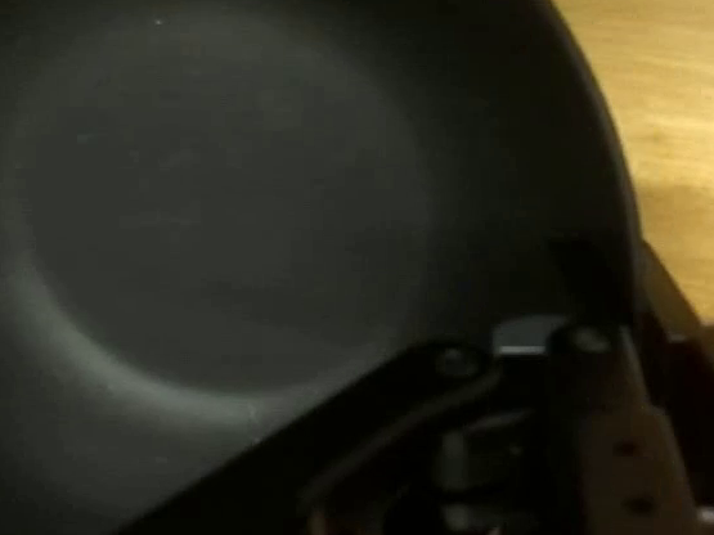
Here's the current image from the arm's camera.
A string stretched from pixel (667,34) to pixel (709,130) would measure 24 millimetres.
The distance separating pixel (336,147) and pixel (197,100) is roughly 31 millimetres.
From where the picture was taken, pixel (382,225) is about 211 millimetres away.
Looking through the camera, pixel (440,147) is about 196 millimetres away.
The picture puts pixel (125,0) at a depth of 191 millimetres.
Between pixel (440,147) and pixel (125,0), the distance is 70 millimetres.
